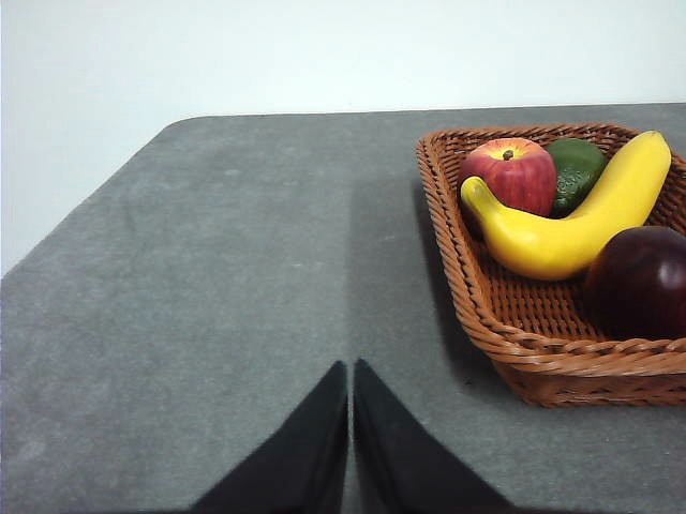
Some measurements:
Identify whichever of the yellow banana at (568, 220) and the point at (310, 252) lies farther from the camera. The point at (310, 252).
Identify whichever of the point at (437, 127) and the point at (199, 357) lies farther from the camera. The point at (437, 127).
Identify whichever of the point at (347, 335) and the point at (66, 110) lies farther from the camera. The point at (66, 110).
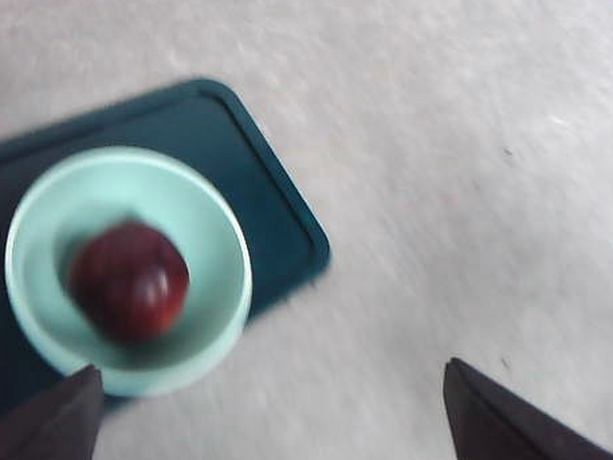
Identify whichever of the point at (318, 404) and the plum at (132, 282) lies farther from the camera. The point at (318, 404).
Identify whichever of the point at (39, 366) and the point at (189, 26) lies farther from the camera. The point at (189, 26).
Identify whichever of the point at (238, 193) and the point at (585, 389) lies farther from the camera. The point at (585, 389).
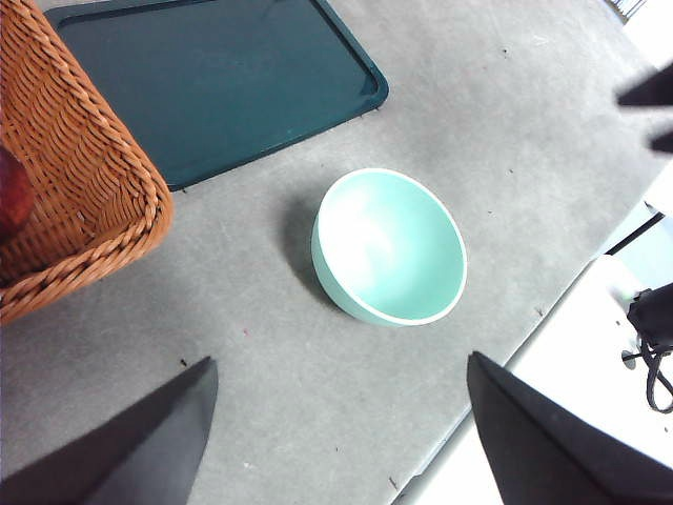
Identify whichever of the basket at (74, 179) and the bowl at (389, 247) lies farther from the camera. The bowl.
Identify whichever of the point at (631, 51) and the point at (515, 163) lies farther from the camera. The point at (631, 51).
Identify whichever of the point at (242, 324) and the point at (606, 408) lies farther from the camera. The point at (606, 408).
